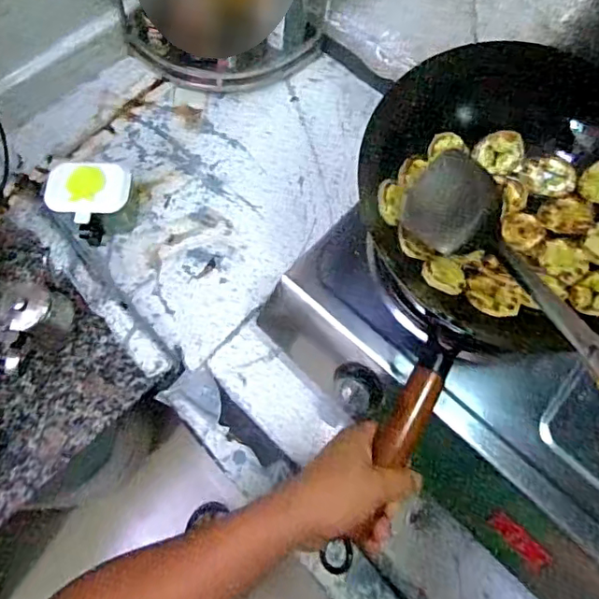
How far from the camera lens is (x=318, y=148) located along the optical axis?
2.734 feet

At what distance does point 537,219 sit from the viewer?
2.070 feet

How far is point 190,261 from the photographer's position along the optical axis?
2.488 feet

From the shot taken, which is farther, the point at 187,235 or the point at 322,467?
the point at 187,235

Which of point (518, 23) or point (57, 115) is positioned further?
point (57, 115)

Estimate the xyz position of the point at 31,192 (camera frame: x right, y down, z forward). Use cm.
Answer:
(-41.0, -16.6, 75.5)

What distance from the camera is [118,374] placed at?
2.253 feet

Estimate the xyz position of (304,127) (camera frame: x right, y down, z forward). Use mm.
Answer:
(3, -286, 844)

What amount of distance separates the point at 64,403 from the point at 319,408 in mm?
318

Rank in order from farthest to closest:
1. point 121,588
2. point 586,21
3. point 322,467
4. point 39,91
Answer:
point 39,91 → point 586,21 → point 322,467 → point 121,588

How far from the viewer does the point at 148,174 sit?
786 millimetres

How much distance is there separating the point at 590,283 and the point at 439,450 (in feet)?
0.809

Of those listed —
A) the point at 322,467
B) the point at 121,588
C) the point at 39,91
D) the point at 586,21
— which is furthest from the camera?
the point at 39,91

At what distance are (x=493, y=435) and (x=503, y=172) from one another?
0.287 metres

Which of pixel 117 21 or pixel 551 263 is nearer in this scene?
pixel 551 263

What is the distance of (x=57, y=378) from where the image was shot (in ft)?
2.228

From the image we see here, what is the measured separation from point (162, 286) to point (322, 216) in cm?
25.6

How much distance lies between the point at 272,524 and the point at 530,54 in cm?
53.5

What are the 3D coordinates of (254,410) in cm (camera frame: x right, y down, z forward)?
(-6.2, 12.8, 69.3)

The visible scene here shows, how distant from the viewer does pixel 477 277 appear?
0.604 metres

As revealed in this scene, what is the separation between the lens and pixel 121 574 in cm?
40.6

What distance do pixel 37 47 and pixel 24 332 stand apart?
0.431 meters

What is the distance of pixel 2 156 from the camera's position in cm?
74.8
